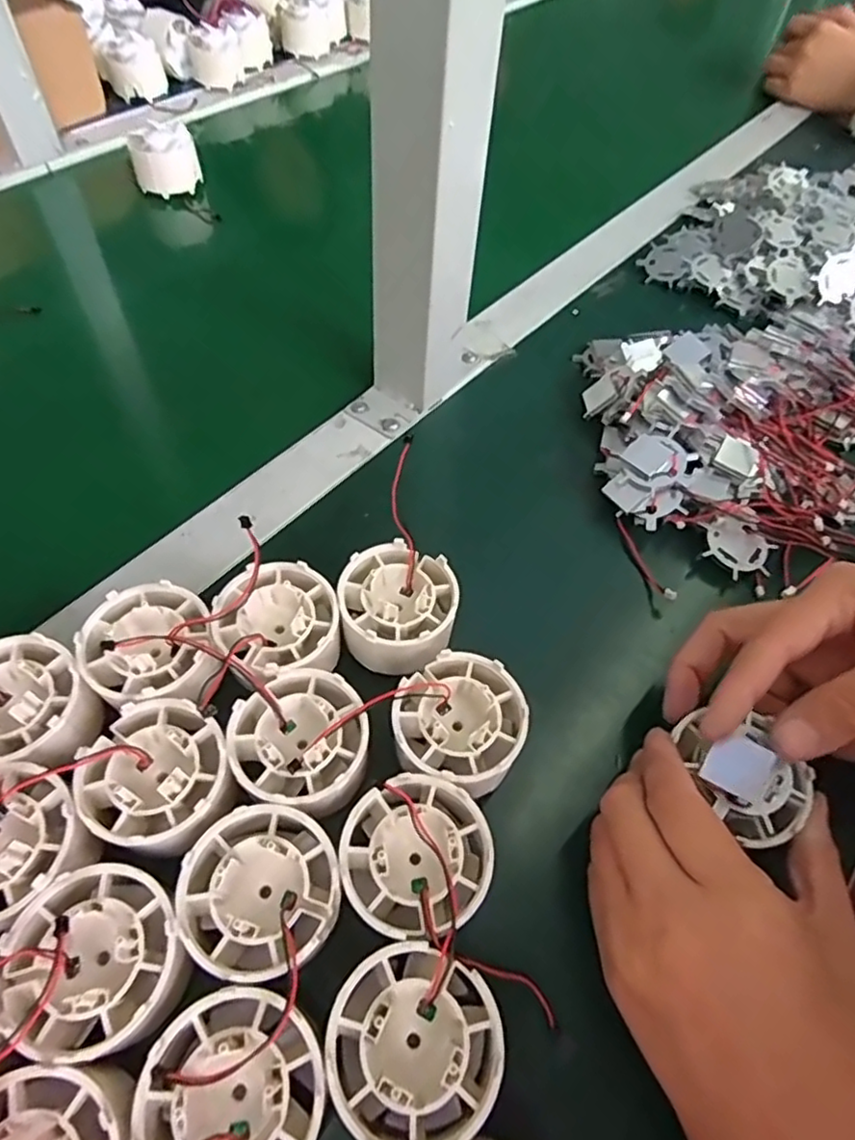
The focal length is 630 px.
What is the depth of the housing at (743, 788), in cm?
23.7
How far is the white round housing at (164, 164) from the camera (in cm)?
52.1
